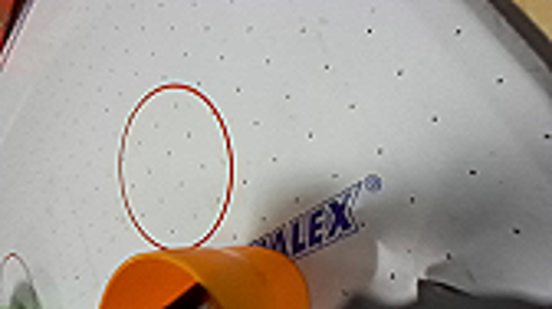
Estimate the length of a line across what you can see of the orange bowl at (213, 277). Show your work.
Real size ≈ 9.1 cm
Endpoints: (113, 277), (303, 277)
Size in pixels = 303 − 113 = 190 px
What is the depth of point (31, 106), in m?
0.358
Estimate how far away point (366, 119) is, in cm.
14.3
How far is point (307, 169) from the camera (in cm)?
16.0
